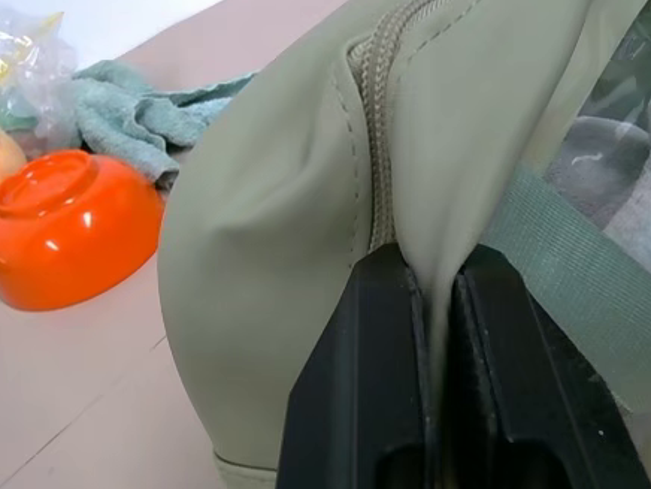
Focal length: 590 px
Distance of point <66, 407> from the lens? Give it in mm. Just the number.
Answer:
279
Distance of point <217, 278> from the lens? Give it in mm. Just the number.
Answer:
106
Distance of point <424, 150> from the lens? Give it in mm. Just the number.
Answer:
85
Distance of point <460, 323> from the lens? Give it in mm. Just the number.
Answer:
70
